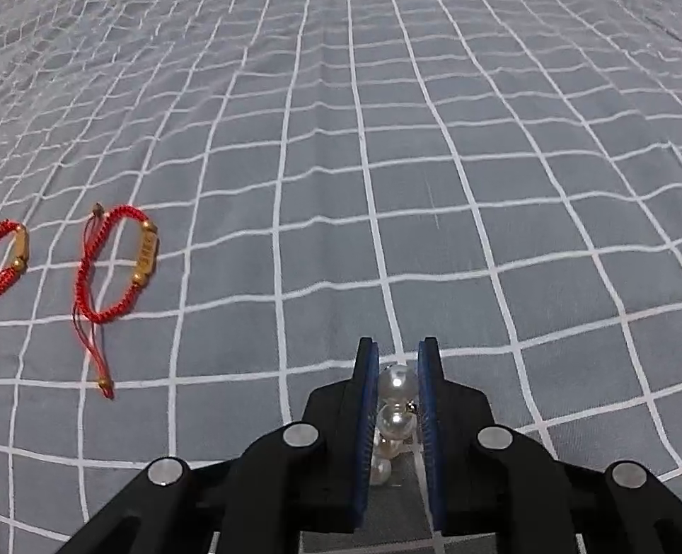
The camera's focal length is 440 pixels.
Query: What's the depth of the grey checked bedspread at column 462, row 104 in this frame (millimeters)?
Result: Looks like 263 millimeters.
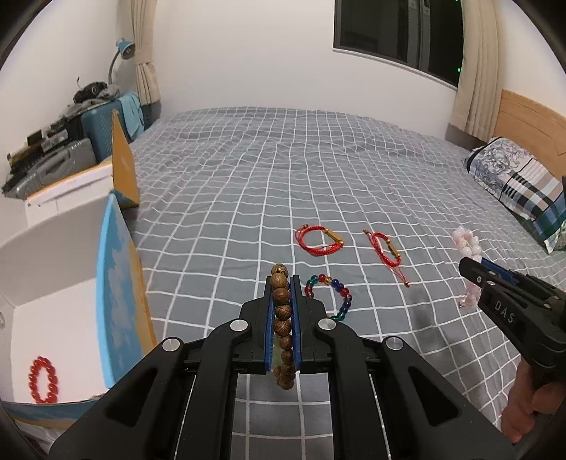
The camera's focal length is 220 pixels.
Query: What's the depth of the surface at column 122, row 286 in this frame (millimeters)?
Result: Looks like 157 millimeters.
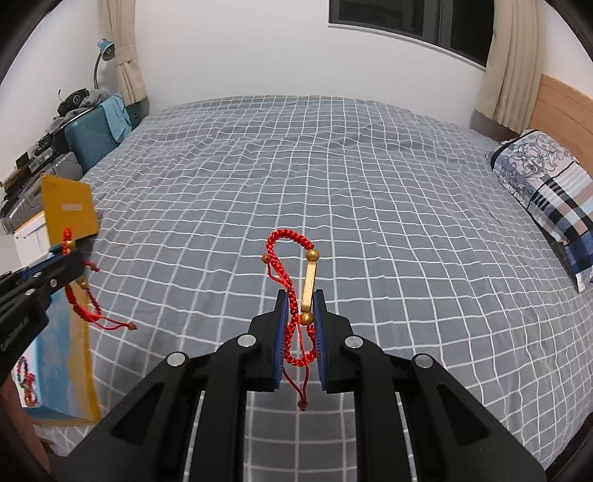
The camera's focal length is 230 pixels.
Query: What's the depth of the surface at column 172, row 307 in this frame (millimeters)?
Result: Looks like 272 millimeters.
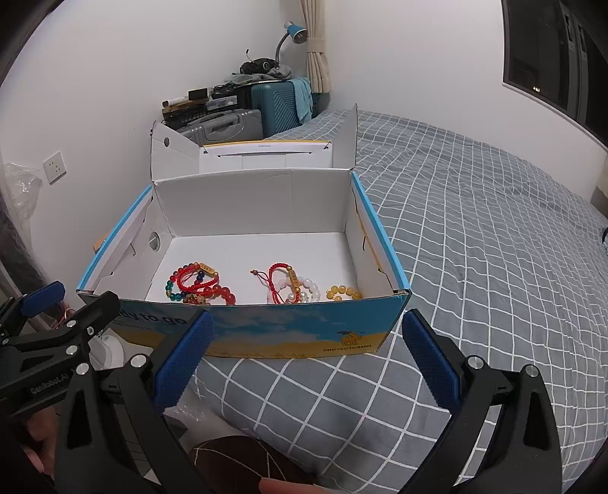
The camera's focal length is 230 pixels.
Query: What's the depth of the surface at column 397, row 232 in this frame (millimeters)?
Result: Looks like 412 millimeters.
